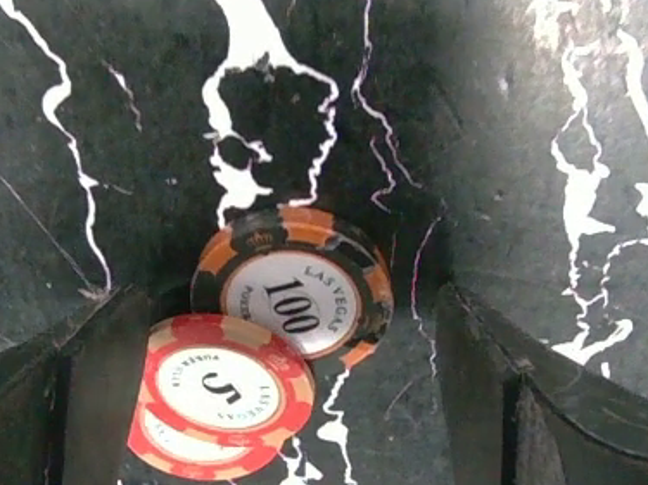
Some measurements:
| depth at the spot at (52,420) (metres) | 0.101 |
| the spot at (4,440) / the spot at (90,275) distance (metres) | 0.073 |
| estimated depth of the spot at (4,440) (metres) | 0.085 |
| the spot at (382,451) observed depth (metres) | 0.183 |
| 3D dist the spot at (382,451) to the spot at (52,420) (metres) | 0.100 |
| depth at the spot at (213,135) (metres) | 0.136 |
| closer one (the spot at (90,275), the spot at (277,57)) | spot at (277,57) |
